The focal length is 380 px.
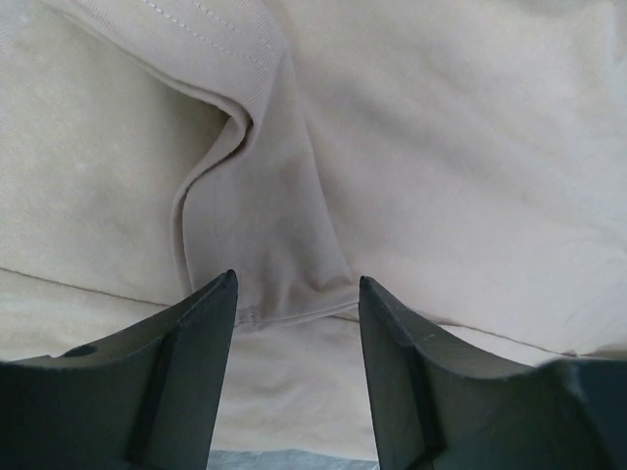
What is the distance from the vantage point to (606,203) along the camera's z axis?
0.802 feet

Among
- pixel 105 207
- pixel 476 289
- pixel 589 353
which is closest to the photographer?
pixel 105 207

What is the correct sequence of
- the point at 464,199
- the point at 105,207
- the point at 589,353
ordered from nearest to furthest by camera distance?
the point at 105,207 < the point at 464,199 < the point at 589,353

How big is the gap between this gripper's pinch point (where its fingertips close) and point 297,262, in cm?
3.5

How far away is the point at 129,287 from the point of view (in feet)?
0.528

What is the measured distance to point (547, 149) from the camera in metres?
0.207

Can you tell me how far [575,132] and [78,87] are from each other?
0.779 feet

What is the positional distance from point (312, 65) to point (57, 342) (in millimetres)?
155

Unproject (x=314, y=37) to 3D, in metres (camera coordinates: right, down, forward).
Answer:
(0.001, -0.075, 0.143)

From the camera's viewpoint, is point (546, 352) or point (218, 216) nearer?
point (218, 216)

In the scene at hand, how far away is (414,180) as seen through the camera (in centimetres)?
18.6

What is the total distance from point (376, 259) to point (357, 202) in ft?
0.119

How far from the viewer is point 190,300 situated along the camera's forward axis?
113 mm

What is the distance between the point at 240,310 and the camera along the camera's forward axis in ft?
0.607

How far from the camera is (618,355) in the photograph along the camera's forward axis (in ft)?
1.130

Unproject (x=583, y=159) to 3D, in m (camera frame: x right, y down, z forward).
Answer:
(0.157, -0.046, 0.220)

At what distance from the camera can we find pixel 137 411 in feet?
0.223

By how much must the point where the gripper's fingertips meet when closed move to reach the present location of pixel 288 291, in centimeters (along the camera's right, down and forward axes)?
(-0.6, 0.9, 4.0)

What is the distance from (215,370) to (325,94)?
111 mm

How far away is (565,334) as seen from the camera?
29.7 cm

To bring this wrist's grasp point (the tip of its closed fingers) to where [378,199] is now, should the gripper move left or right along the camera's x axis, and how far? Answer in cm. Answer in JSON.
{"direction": "right", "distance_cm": 3.8}

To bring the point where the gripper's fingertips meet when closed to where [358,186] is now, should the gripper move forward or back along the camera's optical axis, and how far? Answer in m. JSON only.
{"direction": "forward", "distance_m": 0.028}

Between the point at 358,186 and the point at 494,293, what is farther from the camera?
the point at 494,293

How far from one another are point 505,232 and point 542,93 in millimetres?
77

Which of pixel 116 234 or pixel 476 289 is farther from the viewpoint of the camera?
pixel 476 289

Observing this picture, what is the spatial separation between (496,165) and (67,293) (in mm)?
209

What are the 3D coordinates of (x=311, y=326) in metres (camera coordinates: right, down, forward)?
(-0.001, 0.047, 0.204)
